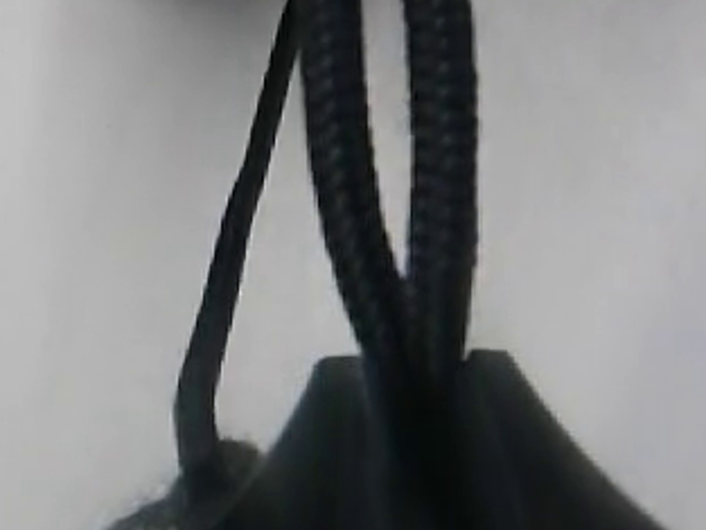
estimated depth of point (x=93, y=195) (metres) = 0.411
estimated depth of the frayed knot @ (x=147, y=515) (metres) = 0.391
distance from camera to point (x=258, y=422) (metres) = 0.370
distant one of point (x=495, y=253), point (x=30, y=224) = point (x=30, y=224)
point (x=668, y=80) compared to point (x=443, y=519), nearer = point (x=443, y=519)
depth of point (x=668, y=260) (metres) = 0.301
